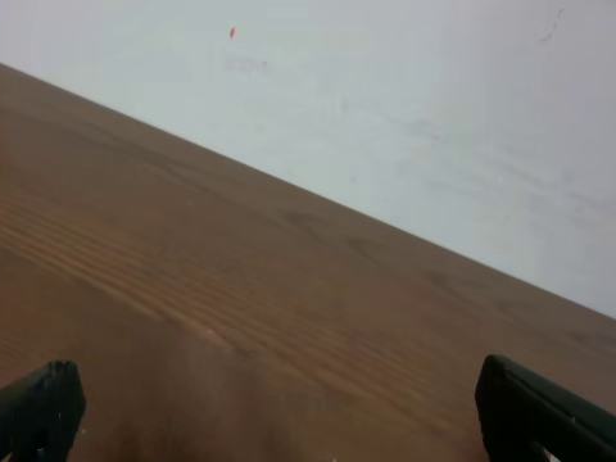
distance from camera to the point at (593, 64):
52 cm
distance from camera to the point at (145, 119):
61 cm
distance from camera to the point at (430, 417):
35 cm
distance from camera to the point at (308, 232):
53 cm
